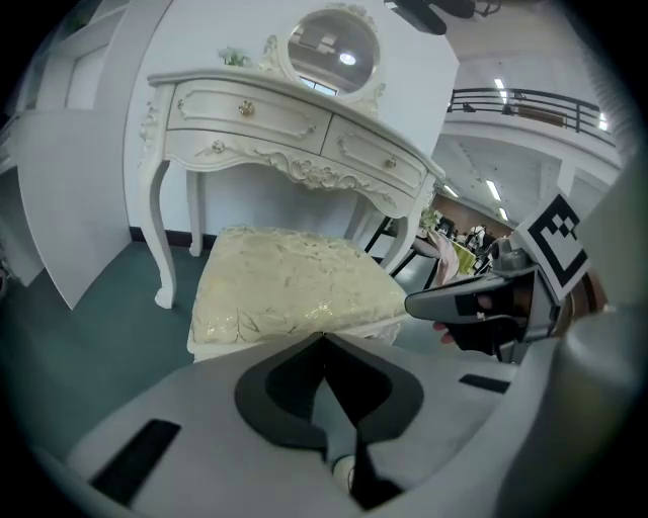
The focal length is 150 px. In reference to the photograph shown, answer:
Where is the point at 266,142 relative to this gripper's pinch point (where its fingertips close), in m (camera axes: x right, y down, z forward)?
(-0.139, -0.324, 0.182)

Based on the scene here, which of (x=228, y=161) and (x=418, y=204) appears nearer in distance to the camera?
(x=228, y=161)

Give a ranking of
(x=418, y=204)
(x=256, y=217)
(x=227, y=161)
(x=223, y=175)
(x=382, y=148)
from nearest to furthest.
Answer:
(x=227, y=161)
(x=382, y=148)
(x=418, y=204)
(x=223, y=175)
(x=256, y=217)

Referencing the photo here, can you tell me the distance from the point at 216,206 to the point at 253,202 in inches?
8.31

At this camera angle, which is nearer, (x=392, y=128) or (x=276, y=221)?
(x=392, y=128)

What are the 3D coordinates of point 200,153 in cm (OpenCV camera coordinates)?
(-27.4, -23.7, 24.7)

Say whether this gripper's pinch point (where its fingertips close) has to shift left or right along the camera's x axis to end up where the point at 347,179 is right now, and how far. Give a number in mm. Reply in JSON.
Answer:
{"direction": "right", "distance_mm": 60}

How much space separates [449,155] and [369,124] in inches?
128.41

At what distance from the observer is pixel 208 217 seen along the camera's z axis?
727mm

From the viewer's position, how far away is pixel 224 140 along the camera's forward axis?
25.4 cm

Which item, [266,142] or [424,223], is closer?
[266,142]

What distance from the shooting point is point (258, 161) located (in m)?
0.31

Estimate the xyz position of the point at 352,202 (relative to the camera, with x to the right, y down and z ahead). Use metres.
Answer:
(0.176, -0.343, 0.892)

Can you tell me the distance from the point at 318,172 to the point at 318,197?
1.566 ft

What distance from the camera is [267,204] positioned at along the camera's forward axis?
78.5 cm

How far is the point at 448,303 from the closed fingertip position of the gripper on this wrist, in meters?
0.10

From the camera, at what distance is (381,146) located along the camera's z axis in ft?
1.20

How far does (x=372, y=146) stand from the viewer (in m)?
0.36

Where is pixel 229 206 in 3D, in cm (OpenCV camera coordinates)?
(-51.0, -28.3, 73.1)

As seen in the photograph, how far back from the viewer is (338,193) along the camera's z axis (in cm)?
84.0

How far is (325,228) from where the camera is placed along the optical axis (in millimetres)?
958

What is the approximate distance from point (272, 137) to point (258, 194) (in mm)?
504

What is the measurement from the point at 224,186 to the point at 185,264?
57.0cm

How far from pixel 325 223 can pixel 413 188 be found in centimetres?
56.3

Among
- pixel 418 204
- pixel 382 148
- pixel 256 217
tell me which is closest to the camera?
pixel 382 148

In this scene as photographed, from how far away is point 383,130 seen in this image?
319 millimetres
